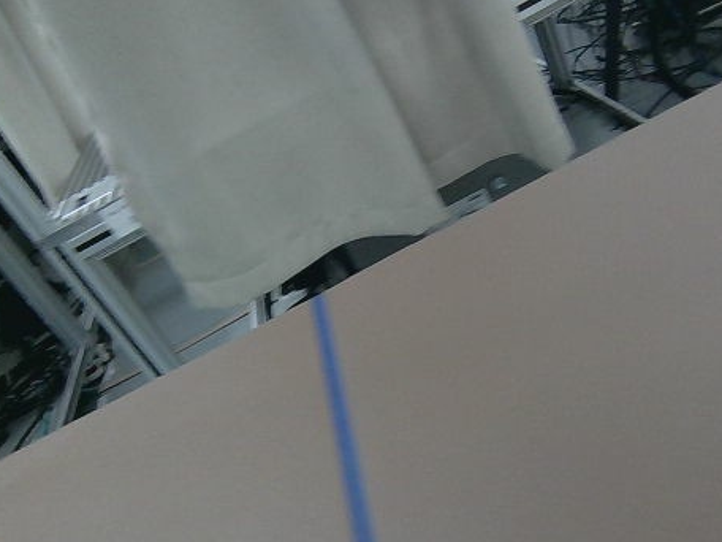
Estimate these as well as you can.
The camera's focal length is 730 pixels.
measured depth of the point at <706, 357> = 13.7 in.
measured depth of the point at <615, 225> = 18.2 in.
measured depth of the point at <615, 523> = 11.9 in.
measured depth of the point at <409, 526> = 13.8 in.
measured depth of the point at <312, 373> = 19.1 in.
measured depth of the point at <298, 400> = 18.5 in.
